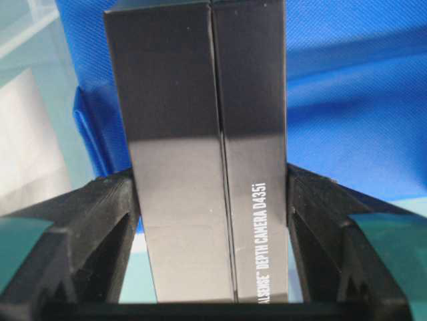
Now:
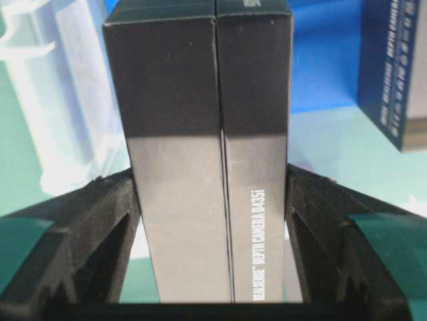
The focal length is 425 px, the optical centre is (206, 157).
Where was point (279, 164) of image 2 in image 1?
moved
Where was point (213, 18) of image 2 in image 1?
moved
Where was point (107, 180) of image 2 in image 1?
on the gripper
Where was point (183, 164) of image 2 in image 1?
moved
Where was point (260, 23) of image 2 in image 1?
moved
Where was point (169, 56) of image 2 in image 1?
moved
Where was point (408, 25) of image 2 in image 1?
out of view
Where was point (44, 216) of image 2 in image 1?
on the gripper
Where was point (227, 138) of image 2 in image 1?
moved
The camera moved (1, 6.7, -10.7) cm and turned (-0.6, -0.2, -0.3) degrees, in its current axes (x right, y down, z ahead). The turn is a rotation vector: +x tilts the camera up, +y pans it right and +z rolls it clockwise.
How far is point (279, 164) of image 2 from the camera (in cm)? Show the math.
Match in image 1: it moved, so can't triangulate
Estimated depth ≈ 14.2 cm
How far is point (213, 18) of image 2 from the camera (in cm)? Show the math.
Match in image 1: it moved, so can't triangulate
Estimated depth ≈ 11.6 cm
